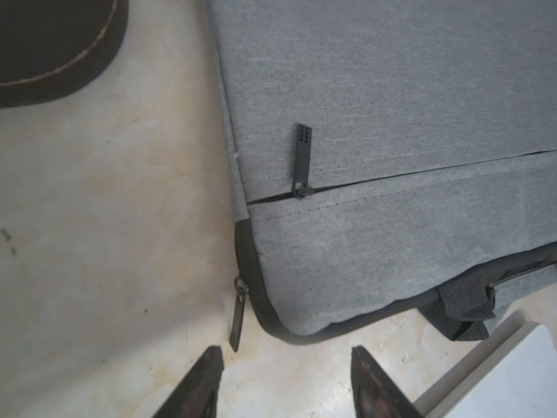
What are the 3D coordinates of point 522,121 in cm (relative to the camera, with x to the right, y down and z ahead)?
(18.5, -6.2, 18.0)

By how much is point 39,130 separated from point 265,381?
16.6 cm

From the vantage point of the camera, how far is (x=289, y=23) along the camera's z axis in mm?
125

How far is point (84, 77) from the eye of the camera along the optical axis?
11.4 cm

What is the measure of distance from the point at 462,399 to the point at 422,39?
23.4 centimetres

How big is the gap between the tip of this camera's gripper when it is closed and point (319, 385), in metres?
0.07

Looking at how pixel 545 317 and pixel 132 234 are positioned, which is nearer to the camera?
pixel 132 234

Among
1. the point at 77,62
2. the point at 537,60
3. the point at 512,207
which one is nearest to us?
the point at 77,62

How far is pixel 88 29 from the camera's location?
0.11m

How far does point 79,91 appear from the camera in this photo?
12.0 centimetres

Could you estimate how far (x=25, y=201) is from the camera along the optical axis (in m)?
0.10

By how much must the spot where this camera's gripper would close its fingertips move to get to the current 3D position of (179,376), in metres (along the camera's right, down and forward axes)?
(-0.049, 0.026, 0.021)

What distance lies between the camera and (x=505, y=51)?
18.4 cm

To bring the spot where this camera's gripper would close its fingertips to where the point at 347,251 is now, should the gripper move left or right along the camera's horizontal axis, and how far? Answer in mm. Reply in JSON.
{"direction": "right", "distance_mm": 37}

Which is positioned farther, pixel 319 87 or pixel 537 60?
pixel 537 60

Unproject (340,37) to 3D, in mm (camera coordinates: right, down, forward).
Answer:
(35, -90, 135)

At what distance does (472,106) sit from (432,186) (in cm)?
7.0

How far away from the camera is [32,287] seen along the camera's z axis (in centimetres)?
10.2

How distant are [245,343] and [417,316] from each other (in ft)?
0.41

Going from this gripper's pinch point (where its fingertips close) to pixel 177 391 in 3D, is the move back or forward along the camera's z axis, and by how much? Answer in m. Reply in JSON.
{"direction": "back", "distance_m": 0.028}

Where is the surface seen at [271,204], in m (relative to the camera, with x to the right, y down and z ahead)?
(-0.003, -0.001, 0.109)

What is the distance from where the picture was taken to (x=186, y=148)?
0.434 ft

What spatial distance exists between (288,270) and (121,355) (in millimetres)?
89

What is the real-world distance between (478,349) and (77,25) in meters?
0.32

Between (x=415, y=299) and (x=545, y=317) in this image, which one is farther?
(x=545, y=317)

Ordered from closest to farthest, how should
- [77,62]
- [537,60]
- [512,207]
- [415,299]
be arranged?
[77,62]
[415,299]
[512,207]
[537,60]

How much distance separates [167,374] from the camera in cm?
11.4
